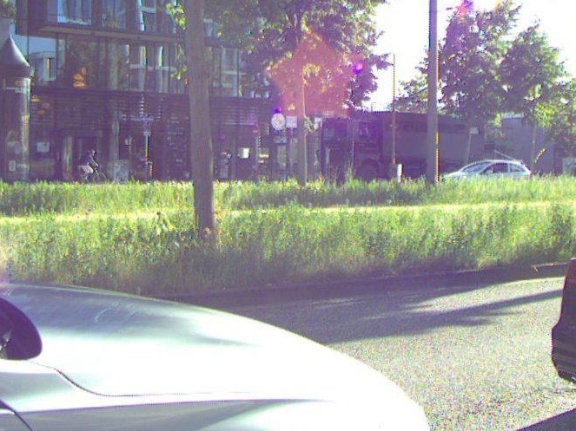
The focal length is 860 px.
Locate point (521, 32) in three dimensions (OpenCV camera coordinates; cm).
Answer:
(767, -590, 2918)

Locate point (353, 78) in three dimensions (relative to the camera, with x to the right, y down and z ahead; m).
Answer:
(2.89, -6.09, 39.45)

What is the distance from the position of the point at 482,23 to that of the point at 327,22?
2285 cm

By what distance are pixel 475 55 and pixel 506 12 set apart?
3062mm

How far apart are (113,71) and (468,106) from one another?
19.6 metres

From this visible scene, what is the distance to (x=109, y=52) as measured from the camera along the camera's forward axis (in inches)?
1876

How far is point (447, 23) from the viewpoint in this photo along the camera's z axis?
44043 millimetres

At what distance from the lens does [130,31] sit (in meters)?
47.9

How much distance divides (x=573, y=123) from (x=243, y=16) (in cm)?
3335

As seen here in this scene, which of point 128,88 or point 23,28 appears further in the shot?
point 128,88

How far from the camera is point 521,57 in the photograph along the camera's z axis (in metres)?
28.6

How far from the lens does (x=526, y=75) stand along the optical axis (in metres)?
29.4

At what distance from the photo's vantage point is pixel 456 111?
4418cm

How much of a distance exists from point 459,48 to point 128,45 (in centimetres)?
2091

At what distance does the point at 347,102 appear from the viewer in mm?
40000

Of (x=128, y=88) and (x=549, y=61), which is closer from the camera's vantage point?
(x=549, y=61)

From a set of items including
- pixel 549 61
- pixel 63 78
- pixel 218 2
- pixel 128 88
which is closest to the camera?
pixel 218 2

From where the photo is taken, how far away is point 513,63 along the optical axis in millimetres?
28807

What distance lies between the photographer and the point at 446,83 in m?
44.8

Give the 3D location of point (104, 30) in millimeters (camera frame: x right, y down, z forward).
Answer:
(-10482, -10146, 47328)

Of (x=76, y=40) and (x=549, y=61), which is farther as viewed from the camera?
(x=76, y=40)

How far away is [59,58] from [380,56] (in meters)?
26.5

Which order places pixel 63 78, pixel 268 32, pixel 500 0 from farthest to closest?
pixel 63 78
pixel 500 0
pixel 268 32
